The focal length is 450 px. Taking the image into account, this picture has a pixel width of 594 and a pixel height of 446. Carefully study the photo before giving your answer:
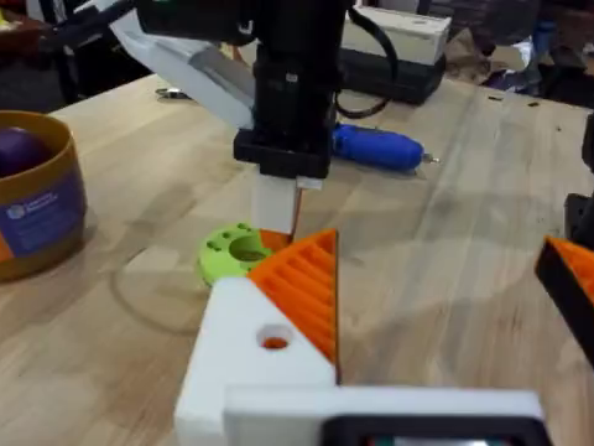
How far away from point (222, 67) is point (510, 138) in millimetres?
536

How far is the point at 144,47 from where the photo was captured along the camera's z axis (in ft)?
0.98

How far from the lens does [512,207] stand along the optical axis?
1.738 ft

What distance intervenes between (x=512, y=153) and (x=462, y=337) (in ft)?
1.31

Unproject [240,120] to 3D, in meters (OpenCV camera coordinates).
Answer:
(-0.039, -0.071, 0.320)

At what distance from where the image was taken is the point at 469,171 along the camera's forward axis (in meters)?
0.60

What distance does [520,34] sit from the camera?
1.17 metres

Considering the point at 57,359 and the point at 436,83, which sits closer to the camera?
the point at 57,359

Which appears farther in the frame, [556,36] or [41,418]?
[556,36]

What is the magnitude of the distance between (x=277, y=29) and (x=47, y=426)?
284 mm

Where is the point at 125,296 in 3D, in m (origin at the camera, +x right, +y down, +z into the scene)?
(-0.142, 0.061, 0.387)

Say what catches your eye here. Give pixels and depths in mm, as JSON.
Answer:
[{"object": "holder", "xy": [222, 258], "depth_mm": 399}, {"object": "bucket", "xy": [9, 200], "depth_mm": 350}]

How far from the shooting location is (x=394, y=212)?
0.51 m

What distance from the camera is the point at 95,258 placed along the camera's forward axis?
42.5cm

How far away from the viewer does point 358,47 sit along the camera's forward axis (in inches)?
32.26

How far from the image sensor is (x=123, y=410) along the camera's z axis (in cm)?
30.4

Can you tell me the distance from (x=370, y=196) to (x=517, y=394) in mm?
439

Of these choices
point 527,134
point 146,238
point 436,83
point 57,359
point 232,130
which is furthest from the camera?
point 436,83
